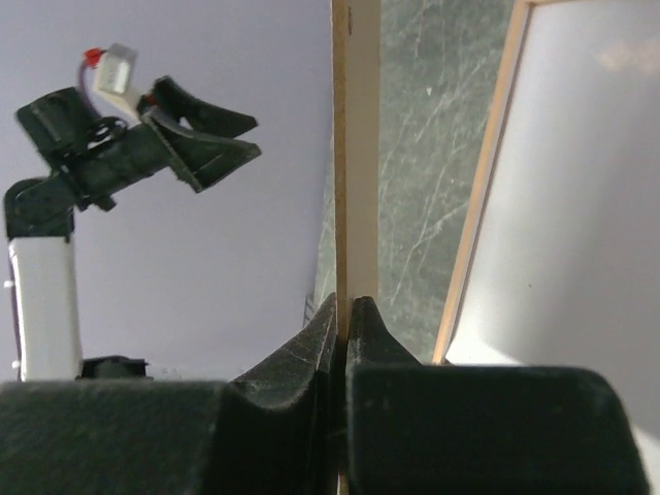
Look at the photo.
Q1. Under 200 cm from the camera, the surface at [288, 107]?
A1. yes

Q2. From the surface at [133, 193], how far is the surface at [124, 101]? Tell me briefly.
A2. roughly 35.4 cm

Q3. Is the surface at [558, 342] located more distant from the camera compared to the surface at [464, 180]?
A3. no

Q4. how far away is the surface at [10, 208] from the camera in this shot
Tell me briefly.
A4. Roughly 49.7 cm.

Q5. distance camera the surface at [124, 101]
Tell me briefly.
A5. 48.5 cm from the camera.

